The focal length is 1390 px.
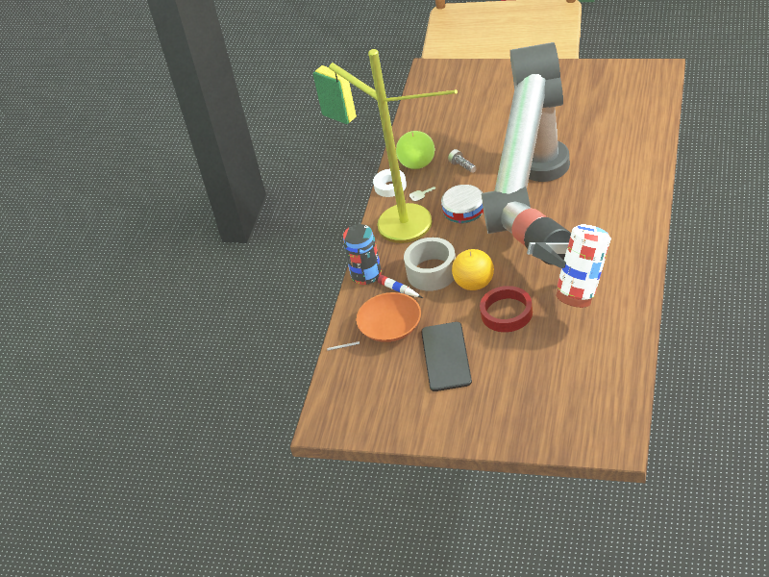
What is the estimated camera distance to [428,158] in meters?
2.86

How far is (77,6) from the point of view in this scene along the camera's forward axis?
5279 millimetres

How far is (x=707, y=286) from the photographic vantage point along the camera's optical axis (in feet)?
12.36

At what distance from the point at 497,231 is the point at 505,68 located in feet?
1.96

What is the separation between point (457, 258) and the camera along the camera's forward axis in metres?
2.60

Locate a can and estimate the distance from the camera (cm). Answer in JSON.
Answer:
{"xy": [462, 204], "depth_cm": 274.4}

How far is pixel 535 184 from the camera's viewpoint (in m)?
2.81

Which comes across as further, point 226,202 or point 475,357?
point 226,202

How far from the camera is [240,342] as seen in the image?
3.88 m

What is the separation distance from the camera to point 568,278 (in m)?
2.44

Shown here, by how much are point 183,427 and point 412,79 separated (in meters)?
1.17

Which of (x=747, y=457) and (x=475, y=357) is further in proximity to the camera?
(x=747, y=457)

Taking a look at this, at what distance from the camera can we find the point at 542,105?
2.67 m

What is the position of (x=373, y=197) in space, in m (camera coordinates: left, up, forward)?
(0.023, 0.186, 2.853)

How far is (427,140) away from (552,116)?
0.901ft

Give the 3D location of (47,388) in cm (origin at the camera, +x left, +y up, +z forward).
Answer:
(93.5, -27.6, 386.2)

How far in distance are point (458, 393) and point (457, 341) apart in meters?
0.12

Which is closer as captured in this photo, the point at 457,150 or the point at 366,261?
the point at 366,261
